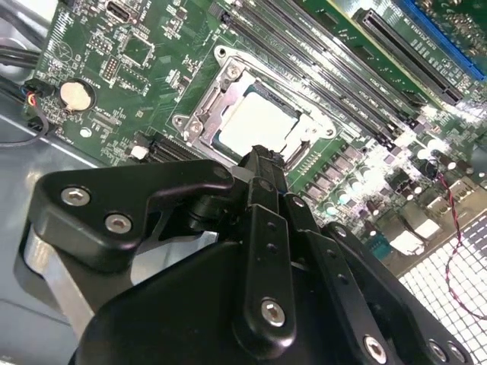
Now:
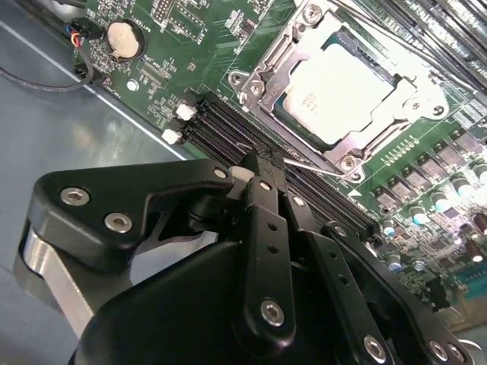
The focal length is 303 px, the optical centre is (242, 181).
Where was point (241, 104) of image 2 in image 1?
[185, 140]
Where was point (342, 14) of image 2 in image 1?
[255, 71]
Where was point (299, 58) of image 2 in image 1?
[227, 104]
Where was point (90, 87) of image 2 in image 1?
[45, 138]
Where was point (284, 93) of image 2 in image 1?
[219, 130]
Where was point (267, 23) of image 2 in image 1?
[199, 78]
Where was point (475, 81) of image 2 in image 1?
[348, 112]
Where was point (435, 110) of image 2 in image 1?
[328, 132]
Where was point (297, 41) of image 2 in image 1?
[224, 91]
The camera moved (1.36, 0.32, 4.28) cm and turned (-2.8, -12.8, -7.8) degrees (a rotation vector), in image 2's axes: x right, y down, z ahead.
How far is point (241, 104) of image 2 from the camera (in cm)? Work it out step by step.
Same point in image 1: (185, 140)
Lens distortion: small
Corrected for the turn = (185, 140) rotated by (2.8, 12.8, 7.8) degrees = (260, 123)
Parallax in x = 260 - 241 = 19 px
Pixels from centre = 260 - 242 = 18 px
Depth = (focal length × move right - pixels from centre × move ahead) / parallax = (303 × 1.36 - 18 × 4.28) / 19 = (412.08 - 77.04) / 19 = 335.04 / 19 = 17.6 cm
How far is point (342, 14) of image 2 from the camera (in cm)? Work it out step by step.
Same point in image 1: (255, 71)
Lens distortion: small
Corrected for the turn = (255, 71) rotated by (2.8, 12.8, 7.8) degrees = (343, 57)
Parallax in y = 57 - 14 = 43 px
Pixels from centre = 57 - 181 = -124 px
Depth = (focal length × move down - pixels from centre × move ahead) / parallax = (303 × 0.32 - (-124) × 4.28) / 43 = (96.96 - (-530.72)) / 43 = 627.68 / 43 = 14.6 cm
